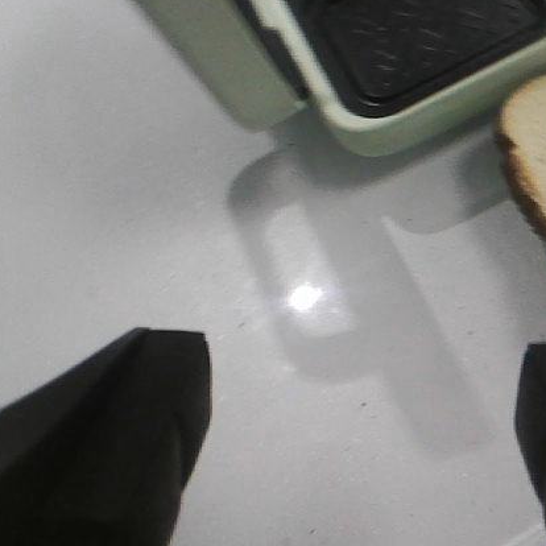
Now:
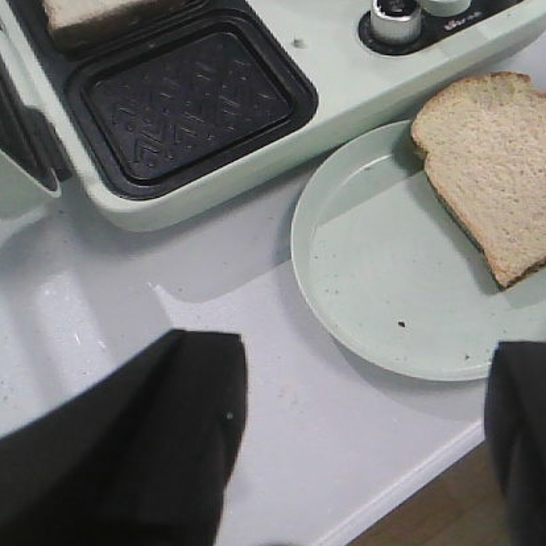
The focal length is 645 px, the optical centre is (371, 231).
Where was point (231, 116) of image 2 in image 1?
[473, 29]
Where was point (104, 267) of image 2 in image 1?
[333, 199]
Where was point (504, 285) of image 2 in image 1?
out of view
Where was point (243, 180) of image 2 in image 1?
[484, 97]
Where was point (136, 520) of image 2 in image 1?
on the gripper
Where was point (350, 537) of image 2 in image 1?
out of view
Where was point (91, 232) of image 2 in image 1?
[319, 165]
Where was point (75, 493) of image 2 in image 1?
on the gripper
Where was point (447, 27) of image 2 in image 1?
out of view
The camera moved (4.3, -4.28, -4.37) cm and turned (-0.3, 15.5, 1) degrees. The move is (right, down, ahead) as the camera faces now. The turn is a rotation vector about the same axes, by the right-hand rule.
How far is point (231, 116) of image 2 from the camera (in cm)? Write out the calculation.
Same point in image 1: (473, 29)
Lens distortion: small
With the camera's turn undone = (473, 29) rotated by (0.3, -15.5, -1) degrees = (294, 26)
Shift in y = 26 - 116 = -90 px
Pixels from centre = 26 - 231 = -205 px
Depth = (focal length · move down - pixels from centre · move ahead) / shift = (645 · (-4.28) - (-205) · (-4.37)) / (-90) = (-2760.6 - 895.85) / (-90) = -3656.45 / (-90) = 40.6 cm
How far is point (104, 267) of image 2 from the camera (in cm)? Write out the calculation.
Same point in image 1: (333, 199)
Lens distortion: small
With the camera's turn undone = (333, 199) rotated by (0.3, -15.5, -1) degrees = (150, 196)
Shift in y = 196 - 267 = -71 px
Pixels from centre = 196 - 231 = -35 px
Depth = (focal length · move down - pixels from centre · move ahead) / shift = (645 · (-4.28) - (-35) · (-4.37)) / (-71) = (-2760.6 - 152.95) / (-71) = -2913.55 / (-71) = 41.0 cm
